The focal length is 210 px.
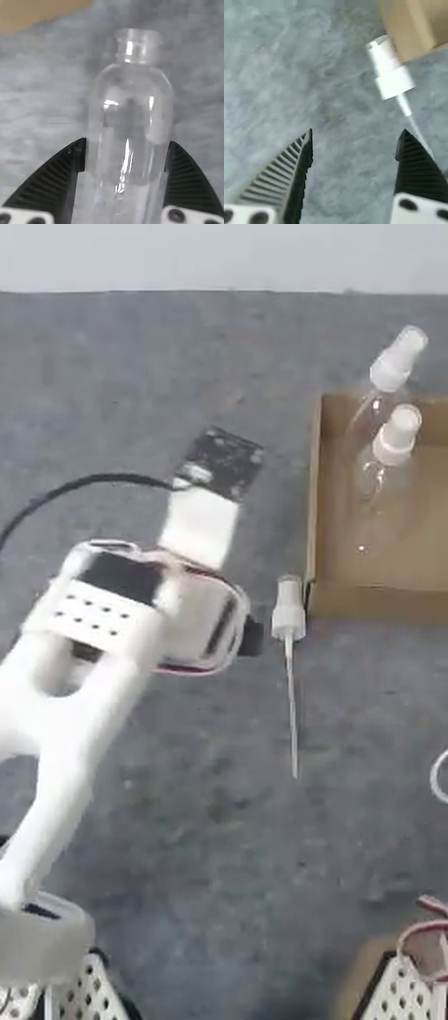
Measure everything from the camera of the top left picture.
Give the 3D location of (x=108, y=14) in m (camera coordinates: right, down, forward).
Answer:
(-0.002, -0.057, 0.123)

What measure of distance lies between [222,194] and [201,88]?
7.8 centimetres

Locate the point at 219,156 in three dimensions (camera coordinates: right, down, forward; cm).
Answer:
(7.0, 2.9, 13.7)

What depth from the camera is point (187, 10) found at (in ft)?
0.373

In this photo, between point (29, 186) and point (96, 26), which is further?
point (96, 26)

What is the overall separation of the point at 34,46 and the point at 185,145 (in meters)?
0.115

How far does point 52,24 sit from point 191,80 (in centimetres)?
8.9

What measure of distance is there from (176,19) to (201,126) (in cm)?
6.5

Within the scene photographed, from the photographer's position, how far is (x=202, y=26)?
0.116 metres

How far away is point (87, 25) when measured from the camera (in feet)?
0.414

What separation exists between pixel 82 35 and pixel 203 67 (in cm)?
7.3

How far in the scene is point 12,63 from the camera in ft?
0.444

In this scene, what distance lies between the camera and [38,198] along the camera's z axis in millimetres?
86

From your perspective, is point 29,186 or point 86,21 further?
point 86,21

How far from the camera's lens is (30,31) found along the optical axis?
0.422 feet

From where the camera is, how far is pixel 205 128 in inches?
5.21

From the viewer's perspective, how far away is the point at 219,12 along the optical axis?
113 mm

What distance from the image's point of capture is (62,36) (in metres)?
0.128

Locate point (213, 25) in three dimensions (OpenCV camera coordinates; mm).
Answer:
(55, -47, 115)

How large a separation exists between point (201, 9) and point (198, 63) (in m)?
0.028
